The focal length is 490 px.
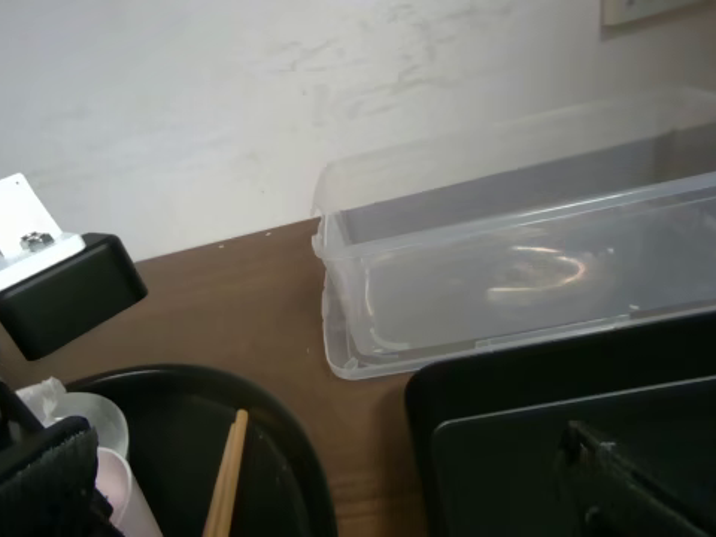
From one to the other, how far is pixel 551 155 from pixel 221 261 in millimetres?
376

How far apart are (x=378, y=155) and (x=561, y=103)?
10.92 inches

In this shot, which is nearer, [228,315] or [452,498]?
[452,498]

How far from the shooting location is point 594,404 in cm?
29.1

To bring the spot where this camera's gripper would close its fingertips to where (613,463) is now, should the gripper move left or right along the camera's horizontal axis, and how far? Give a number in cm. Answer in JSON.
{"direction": "right", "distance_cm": 4.8}

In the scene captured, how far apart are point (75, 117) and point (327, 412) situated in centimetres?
46.0

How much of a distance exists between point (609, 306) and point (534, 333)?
0.05 meters

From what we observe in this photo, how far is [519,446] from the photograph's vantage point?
0.28m

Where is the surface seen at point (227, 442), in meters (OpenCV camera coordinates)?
(-0.087, 0.115, 0.314)

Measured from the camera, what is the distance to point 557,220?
0.952 ft

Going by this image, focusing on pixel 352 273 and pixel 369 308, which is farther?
pixel 369 308

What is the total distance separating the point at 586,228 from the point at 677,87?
24.0cm

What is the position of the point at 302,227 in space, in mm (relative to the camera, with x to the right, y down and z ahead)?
(-72, -52, 609)

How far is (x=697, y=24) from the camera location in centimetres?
55.7

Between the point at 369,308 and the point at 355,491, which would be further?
the point at 369,308

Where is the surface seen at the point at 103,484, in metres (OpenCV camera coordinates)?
(-0.112, 0.095, 0.205)

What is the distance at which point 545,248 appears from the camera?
1.010 feet

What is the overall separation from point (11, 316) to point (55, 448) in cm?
7.6

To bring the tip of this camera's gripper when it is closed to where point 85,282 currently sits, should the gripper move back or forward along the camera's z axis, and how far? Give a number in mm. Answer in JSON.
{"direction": "forward", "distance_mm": 50}

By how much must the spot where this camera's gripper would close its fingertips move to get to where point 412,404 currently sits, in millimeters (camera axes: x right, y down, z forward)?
(38, 43, 184)

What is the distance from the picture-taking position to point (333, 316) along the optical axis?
417mm

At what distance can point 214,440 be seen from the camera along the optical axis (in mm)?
325

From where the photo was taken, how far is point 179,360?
0.42m

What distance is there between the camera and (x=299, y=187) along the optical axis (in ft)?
1.99

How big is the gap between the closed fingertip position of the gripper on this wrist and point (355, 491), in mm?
203

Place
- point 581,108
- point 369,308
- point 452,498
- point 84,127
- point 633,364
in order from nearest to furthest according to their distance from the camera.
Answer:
point 452,498 → point 633,364 → point 369,308 → point 581,108 → point 84,127

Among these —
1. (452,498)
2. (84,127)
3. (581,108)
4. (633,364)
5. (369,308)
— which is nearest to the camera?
(452,498)
